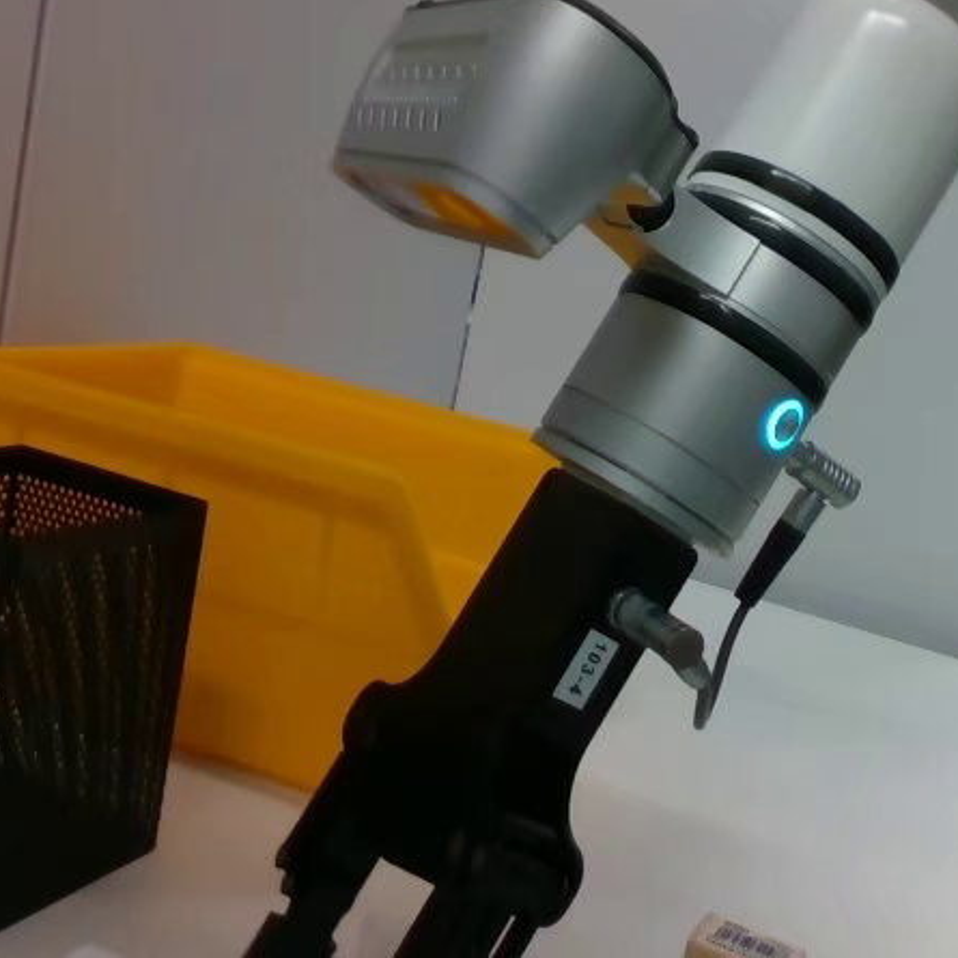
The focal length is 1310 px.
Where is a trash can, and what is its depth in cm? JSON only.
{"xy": [91, 547], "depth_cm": 34.2}
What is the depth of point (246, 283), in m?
0.667
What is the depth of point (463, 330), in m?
0.910
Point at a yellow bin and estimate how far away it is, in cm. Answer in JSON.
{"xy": [364, 506], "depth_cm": 42.8}
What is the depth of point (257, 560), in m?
0.446
